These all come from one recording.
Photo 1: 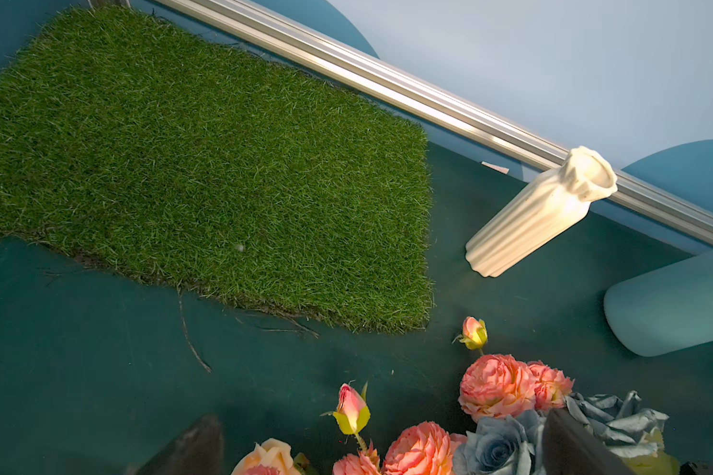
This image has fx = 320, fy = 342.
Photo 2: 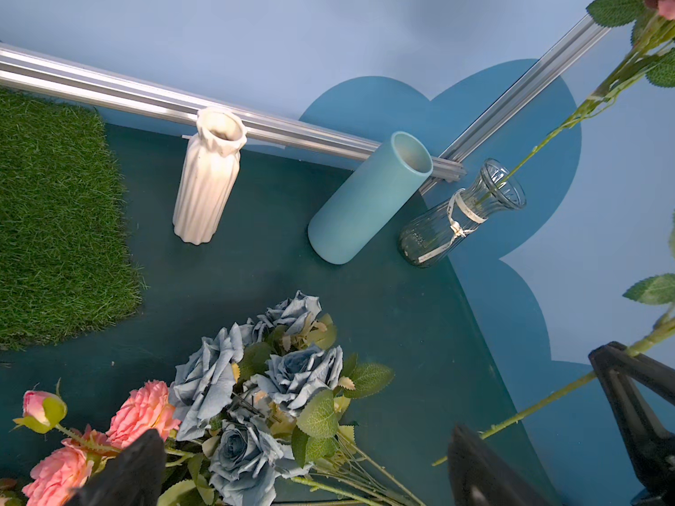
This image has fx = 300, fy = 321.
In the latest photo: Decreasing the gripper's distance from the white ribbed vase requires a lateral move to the left.
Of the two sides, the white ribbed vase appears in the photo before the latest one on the right.
